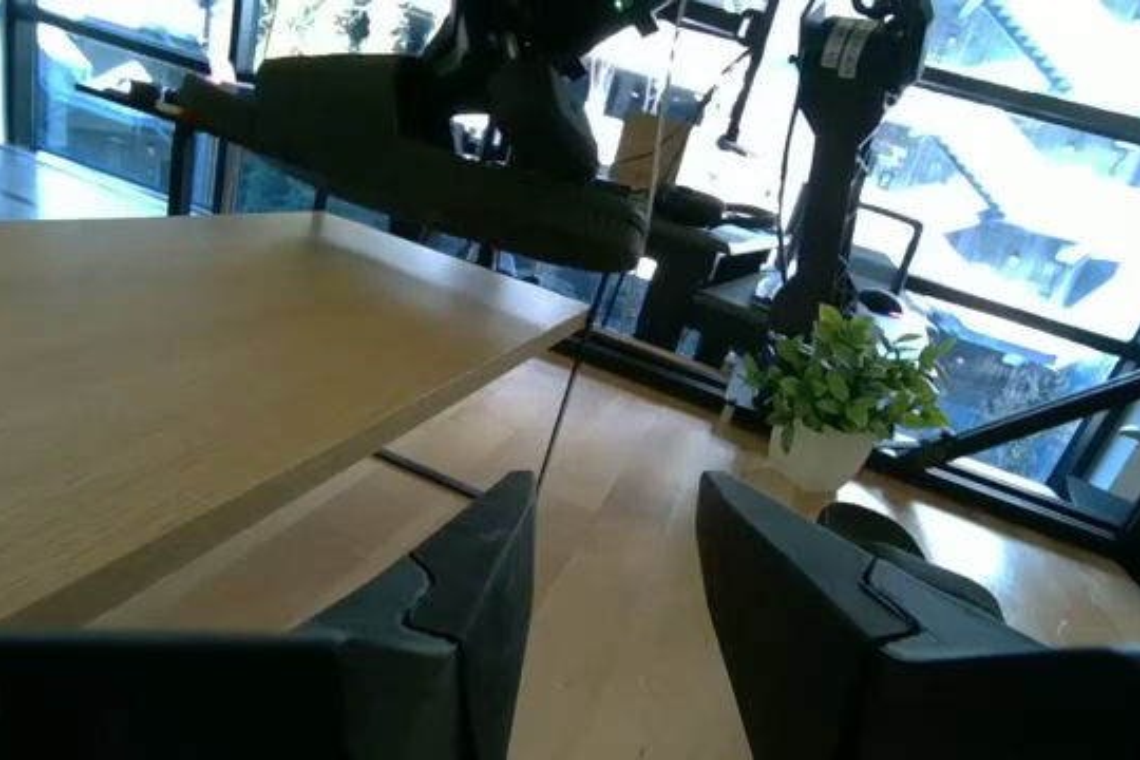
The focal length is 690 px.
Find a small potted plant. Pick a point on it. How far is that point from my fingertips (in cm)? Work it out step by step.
Where the fingertips would meet: at (620, 507), depth ≈ 11.0 cm
Small potted plant: at (843, 383), depth ≈ 57.4 cm
Forward = object depth - fingertip depth = 57.4 - 11.0 = 46.4 cm
Right of the fingertips ≈ 23.1 cm
Down from the fingertips ≈ -2.3 cm
Straight-line distance = √(forward² + right² + down²) = √(46.4² + 23.1² + (-2.3)²) = 51.9 cm
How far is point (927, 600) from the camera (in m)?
0.065
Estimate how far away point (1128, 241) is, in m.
2.687
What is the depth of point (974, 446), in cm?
70.7
